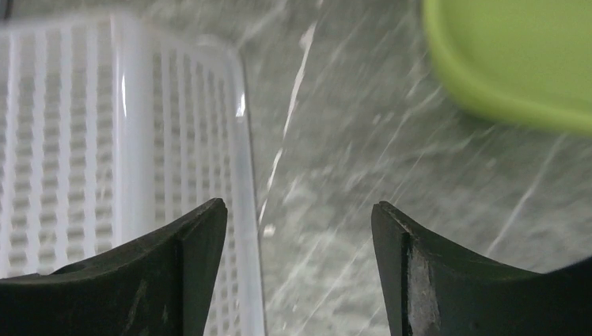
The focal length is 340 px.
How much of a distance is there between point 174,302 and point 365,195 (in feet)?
0.628

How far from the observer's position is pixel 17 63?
0.203 meters

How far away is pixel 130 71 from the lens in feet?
0.641

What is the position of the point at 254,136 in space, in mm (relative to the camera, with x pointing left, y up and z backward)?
(34, 26, -285)

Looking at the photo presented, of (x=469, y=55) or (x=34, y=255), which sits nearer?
(x=34, y=255)

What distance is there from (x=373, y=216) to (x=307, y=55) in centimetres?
18.9

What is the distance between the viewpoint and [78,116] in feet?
0.633

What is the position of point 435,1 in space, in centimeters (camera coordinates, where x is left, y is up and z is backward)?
(-8.3, 9.9, -19.9)

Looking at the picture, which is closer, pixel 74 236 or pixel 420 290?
pixel 420 290

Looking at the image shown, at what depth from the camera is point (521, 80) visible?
0.256 m

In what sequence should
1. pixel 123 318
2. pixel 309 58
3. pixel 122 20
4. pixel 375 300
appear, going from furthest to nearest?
1. pixel 309 58
2. pixel 375 300
3. pixel 122 20
4. pixel 123 318

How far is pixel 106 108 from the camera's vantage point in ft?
0.628

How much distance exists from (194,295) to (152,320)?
2.8cm

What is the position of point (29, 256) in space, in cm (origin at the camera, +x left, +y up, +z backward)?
(13.7, -4.6, -18.2)

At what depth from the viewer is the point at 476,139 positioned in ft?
0.857

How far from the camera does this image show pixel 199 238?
0.115m

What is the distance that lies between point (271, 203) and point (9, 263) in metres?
0.159

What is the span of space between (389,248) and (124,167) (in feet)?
0.469

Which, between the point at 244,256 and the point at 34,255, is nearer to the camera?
the point at 34,255

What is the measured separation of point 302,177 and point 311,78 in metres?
0.083

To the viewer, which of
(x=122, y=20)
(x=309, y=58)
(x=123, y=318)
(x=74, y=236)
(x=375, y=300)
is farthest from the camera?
(x=309, y=58)

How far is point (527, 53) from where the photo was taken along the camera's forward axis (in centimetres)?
25.8

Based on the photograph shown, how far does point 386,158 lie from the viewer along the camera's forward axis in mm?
268
